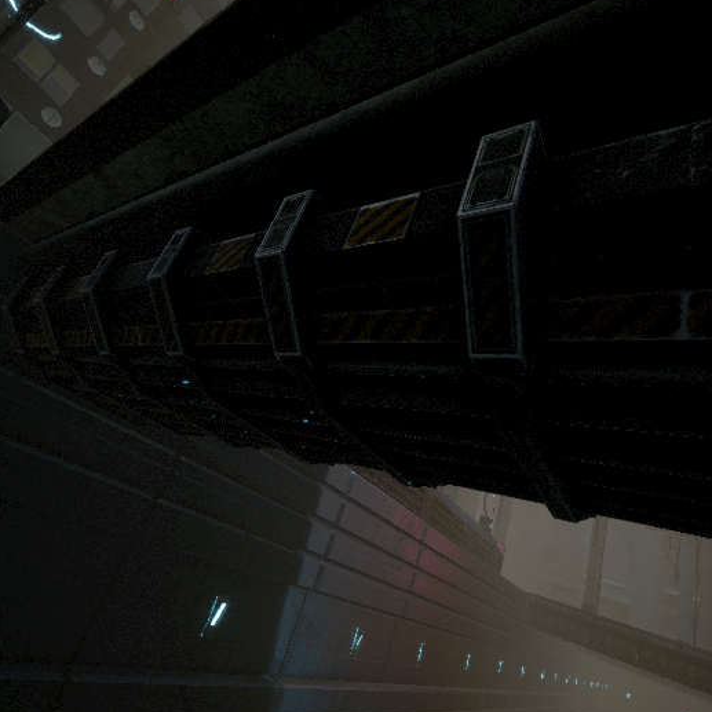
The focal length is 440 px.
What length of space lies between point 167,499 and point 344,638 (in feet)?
28.5

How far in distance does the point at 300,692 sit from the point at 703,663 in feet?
85.9

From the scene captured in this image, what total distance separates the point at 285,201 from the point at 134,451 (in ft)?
22.6

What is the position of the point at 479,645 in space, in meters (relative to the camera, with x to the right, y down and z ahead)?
(6.64, 15.71, 23.64)

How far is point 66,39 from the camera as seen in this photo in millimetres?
15892

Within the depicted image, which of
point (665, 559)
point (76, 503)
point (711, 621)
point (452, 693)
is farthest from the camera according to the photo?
point (665, 559)

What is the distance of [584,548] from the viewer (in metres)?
54.6

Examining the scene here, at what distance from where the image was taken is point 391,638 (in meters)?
16.2

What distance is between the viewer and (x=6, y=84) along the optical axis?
46.8ft

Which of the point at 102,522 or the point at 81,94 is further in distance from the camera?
the point at 81,94

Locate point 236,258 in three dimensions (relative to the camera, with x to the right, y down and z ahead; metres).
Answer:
(-0.88, -0.70, 3.18)

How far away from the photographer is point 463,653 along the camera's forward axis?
21783 mm

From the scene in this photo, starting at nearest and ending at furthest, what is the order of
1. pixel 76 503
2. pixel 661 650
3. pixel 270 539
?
pixel 76 503 → pixel 270 539 → pixel 661 650

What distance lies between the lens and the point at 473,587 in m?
22.1

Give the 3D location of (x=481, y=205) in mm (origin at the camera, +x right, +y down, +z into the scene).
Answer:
(526, -634, 1950)

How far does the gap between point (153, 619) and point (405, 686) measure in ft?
43.0

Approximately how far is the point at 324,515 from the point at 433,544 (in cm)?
781

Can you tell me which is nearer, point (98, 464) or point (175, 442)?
point (98, 464)

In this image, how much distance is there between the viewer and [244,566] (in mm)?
10153

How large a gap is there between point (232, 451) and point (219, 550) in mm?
2233

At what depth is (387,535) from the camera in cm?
1540

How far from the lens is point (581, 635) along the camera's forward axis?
93.4ft

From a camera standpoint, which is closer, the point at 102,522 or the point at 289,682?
the point at 102,522
